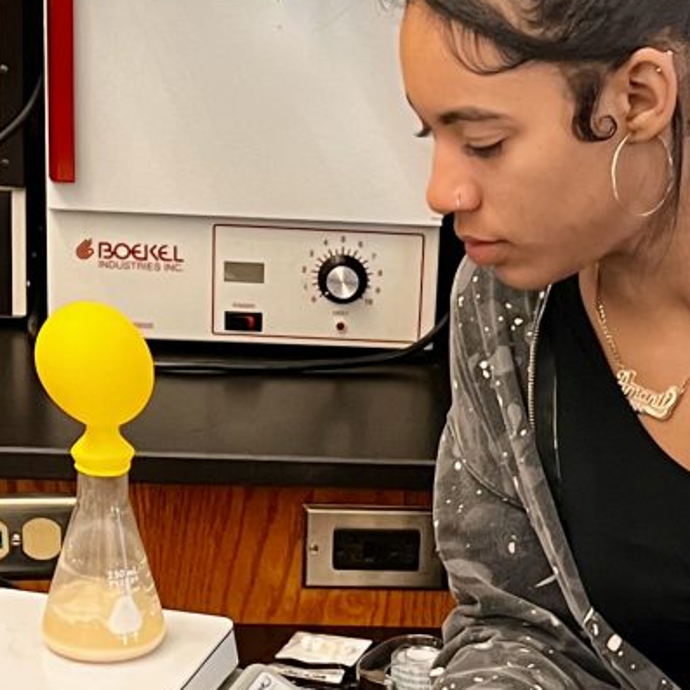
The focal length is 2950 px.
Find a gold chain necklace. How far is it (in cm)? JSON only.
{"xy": [676, 391], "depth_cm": 166.3}
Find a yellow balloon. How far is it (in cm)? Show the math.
Position in the image: (94, 378)
Endpoints: (79, 299), (115, 477)
Span in the image = √((115 - 79)² + (477 - 299)²) = 182 px
Physical span ≈ 9.2 cm
Distance = focal length × physical span / span in the image = 2950 × 9.2 / 182 = 149.1 cm
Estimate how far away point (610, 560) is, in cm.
165.3
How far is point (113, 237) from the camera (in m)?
1.90
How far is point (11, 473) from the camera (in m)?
1.75
